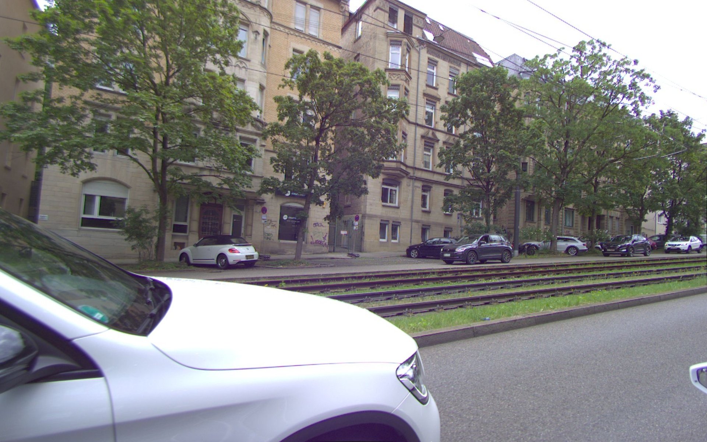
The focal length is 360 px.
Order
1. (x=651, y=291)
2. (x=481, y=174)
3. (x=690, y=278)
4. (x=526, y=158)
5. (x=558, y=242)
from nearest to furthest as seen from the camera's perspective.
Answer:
(x=651, y=291) < (x=690, y=278) < (x=481, y=174) < (x=558, y=242) < (x=526, y=158)

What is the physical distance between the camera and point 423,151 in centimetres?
3027

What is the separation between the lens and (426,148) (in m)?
30.7

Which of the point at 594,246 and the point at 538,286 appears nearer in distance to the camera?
the point at 538,286

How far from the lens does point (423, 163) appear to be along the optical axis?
31.9 metres

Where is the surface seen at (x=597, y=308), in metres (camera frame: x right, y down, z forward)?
(4.51, 1.52, 6.76)

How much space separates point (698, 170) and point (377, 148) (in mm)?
46836

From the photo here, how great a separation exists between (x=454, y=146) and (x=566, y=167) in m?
9.80

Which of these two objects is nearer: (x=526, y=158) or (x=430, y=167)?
(x=430, y=167)

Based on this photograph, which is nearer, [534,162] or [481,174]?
[481,174]

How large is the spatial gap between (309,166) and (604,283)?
44.0ft

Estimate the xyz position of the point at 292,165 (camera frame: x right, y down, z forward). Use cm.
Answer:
(-346, -305, 1986)

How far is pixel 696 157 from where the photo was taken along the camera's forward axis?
118 ft

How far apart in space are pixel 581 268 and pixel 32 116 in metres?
20.9

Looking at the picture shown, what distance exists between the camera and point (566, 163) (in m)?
31.4

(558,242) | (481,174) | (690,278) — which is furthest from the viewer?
(558,242)

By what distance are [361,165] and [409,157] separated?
489 inches

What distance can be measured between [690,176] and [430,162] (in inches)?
1149

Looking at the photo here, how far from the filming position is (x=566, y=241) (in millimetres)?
29784

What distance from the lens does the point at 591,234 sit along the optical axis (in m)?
32.1

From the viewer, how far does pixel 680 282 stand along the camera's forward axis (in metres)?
9.58

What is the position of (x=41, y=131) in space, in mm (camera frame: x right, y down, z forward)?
(-10098, -2844, 11647)

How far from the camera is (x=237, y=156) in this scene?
14.2 meters
